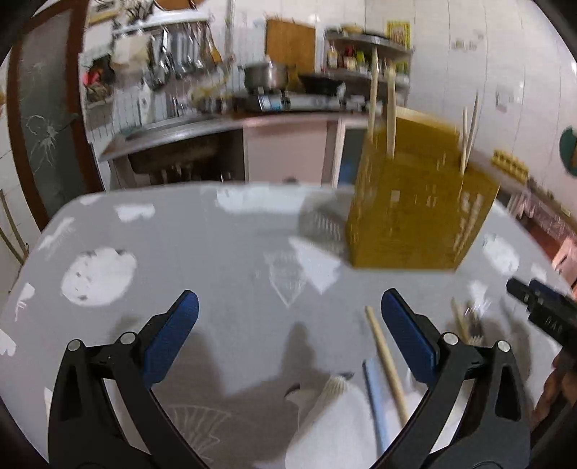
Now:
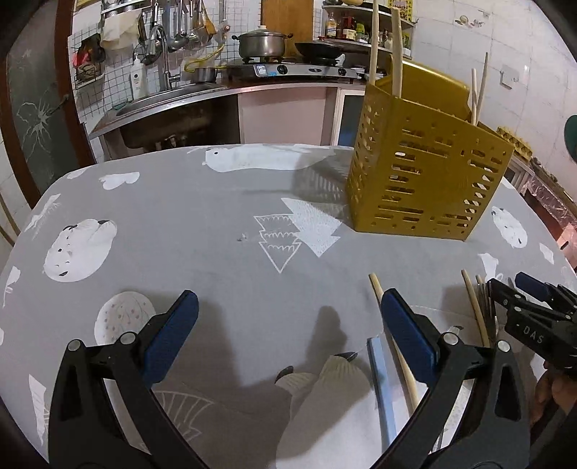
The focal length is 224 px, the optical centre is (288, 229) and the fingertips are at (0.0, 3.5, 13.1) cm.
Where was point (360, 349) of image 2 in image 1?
[356, 370]
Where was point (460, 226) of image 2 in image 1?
[449, 259]
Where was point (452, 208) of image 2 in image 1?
[441, 244]
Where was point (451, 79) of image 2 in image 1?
[441, 126]
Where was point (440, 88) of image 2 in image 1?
[431, 136]
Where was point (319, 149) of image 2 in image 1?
[322, 193]
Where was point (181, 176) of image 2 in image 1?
[195, 214]
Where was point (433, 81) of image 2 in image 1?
[424, 131]
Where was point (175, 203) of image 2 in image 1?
[191, 240]
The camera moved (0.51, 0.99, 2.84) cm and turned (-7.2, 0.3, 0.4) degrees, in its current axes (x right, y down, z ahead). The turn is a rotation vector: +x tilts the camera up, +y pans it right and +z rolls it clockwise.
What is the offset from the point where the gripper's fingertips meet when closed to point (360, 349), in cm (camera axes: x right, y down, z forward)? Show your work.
Match in image 1: (356, 370)
Lens distortion: too large to triangulate
Estimated depth ≈ 12.9 cm
Right of the camera ≈ 4.8 cm
Down from the camera ≈ 8.0 cm
From the fingertips = (right, down, depth) − fingertips = (4.8, 8.0, 12.9) − (0.0, 3.5, 13.1) = (4.8, 4.5, -0.2) cm
Between the fingers? no
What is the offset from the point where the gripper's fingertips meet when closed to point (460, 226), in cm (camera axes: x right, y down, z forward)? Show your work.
Match in image 1: (449, 259)
Lens distortion: too large to triangulate
Estimated depth ≈ 19.4 cm
Right of the camera ≈ 19.1 cm
Down from the camera ≈ -0.4 cm
From the fingertips = (right, down, depth) − fingertips = (19.1, -0.4, 19.4) − (0.0, 3.5, 13.1) = (19.1, -3.9, 6.3) cm
Between the fingers? no
